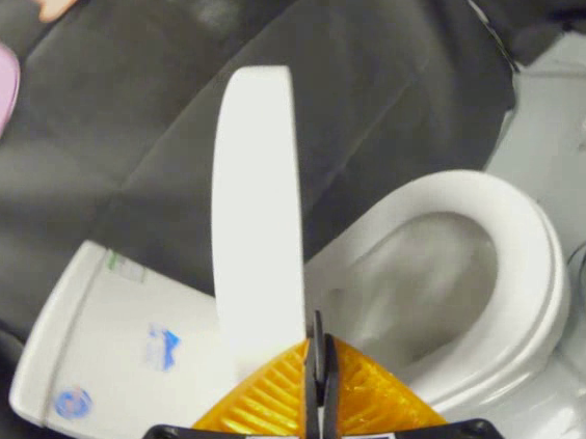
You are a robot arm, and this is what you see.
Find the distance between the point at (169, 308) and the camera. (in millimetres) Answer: 450 millimetres
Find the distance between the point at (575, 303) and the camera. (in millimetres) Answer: 435 millimetres
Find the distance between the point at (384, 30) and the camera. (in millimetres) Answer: 668 millimetres
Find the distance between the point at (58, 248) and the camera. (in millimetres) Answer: 588 millimetres
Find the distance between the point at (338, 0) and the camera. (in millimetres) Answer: 622 millimetres
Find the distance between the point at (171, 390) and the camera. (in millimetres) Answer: 337 millimetres
